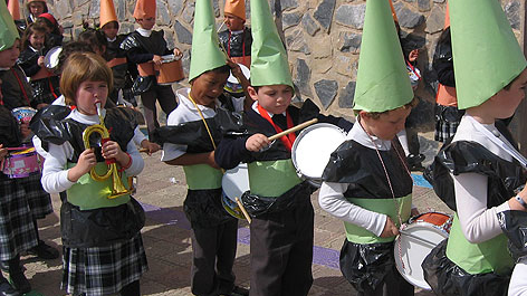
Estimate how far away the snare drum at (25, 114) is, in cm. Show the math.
Edges: (11, 112), (36, 112)
Actual size ≈ 18.5 cm
Size in the image = 36 - 11 = 25 px
Focal length ≈ 690 px
Distance from the camera = focal length * actual size / size in the image = 690 * 18.5 / 25 = 510.6 cm
